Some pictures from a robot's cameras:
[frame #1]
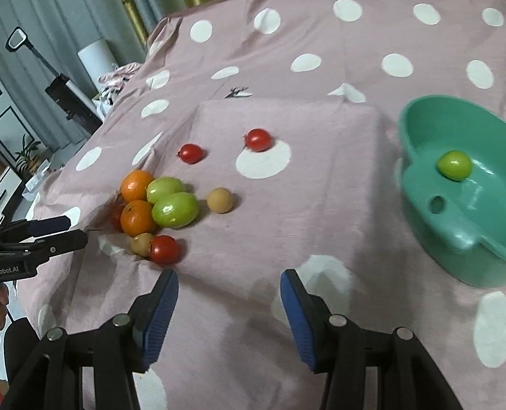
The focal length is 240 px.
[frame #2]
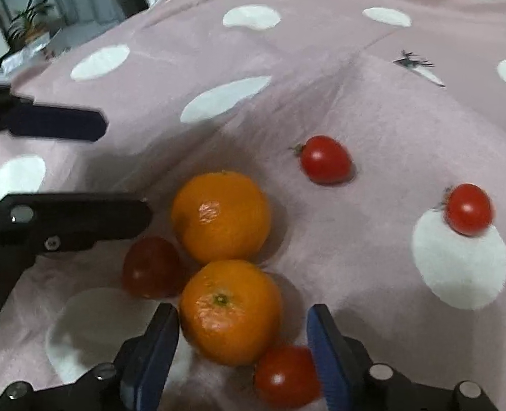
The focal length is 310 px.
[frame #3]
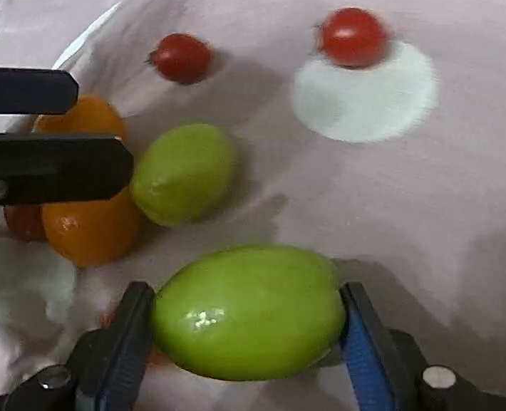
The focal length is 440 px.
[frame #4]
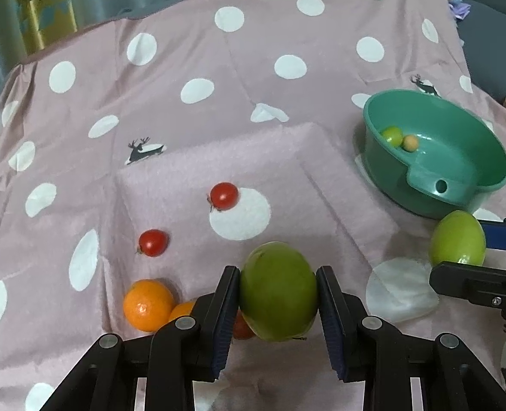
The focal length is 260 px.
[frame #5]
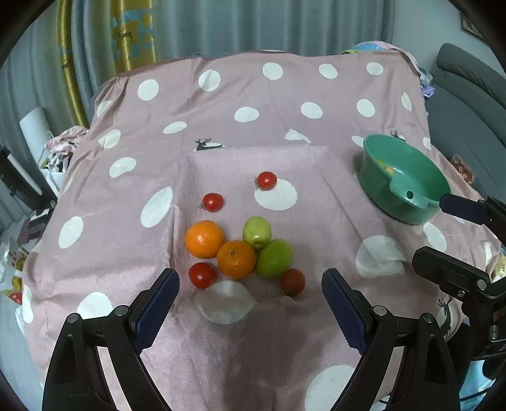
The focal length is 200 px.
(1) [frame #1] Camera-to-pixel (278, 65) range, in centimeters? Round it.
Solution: The scene depth at pixel (278, 65) is 47 centimetres.
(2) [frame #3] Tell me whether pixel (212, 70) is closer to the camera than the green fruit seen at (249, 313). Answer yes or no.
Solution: no
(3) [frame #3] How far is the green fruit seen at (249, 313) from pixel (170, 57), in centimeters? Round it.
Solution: In the real scene, the green fruit seen at (249, 313) and pixel (170, 57) are separated by 17 centimetres, point to point.
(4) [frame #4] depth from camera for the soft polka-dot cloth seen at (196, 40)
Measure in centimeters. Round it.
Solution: The soft polka-dot cloth seen at (196, 40) has a depth from the camera of 48 centimetres.
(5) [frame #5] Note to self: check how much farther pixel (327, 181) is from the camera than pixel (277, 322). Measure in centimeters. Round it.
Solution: The extra depth of pixel (327, 181) over pixel (277, 322) is 15 centimetres.
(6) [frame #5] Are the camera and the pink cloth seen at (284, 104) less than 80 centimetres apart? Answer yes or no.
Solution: yes
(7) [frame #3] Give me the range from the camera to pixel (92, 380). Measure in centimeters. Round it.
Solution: Seen from the camera, pixel (92, 380) lies at a depth of 8 centimetres.
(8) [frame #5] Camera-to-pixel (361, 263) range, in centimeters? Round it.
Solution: The depth of pixel (361, 263) is 22 centimetres.
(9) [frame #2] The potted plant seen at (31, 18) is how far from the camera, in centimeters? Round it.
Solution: The potted plant seen at (31, 18) appears at a camera distance of 141 centimetres.
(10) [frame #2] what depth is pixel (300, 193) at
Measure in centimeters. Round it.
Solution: The picture puts pixel (300, 193) at a depth of 18 centimetres.
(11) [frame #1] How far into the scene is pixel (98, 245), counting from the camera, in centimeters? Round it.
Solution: The picture puts pixel (98, 245) at a depth of 21 centimetres.
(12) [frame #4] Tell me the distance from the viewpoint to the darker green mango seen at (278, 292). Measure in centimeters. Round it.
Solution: In camera coordinates, the darker green mango seen at (278, 292) has a depth of 10 centimetres.
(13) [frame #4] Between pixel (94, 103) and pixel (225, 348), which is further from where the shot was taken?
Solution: Comparing pixel (94, 103) and pixel (225, 348), the more distant object is pixel (94, 103).
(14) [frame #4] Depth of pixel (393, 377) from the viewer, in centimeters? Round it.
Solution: Relative to the camera, pixel (393, 377) sits at a depth of 5 centimetres.
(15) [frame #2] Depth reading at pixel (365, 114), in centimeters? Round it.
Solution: The distance from the camera to pixel (365, 114) is 21 centimetres.
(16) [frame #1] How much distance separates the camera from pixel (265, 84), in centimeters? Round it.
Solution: The estimated depth of pixel (265, 84) from the camera is 43 centimetres.
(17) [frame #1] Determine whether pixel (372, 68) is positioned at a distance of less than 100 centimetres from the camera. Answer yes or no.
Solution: yes
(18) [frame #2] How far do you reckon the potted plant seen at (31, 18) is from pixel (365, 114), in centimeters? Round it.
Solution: The straight-line distance between the potted plant seen at (31, 18) and pixel (365, 114) is 232 centimetres.
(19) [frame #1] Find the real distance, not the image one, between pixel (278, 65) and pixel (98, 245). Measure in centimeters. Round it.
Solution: A string stretched from pixel (278, 65) to pixel (98, 245) would measure 50 centimetres.
